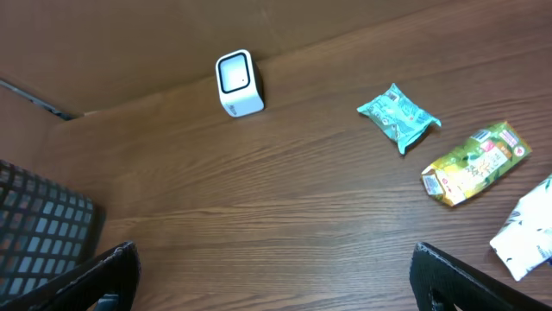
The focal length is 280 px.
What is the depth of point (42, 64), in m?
0.76
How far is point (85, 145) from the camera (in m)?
0.87
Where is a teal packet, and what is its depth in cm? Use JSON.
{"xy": [403, 120], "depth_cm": 47.9}
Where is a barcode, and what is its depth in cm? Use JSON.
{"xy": [434, 188], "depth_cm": 41.6}
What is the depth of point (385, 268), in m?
0.42
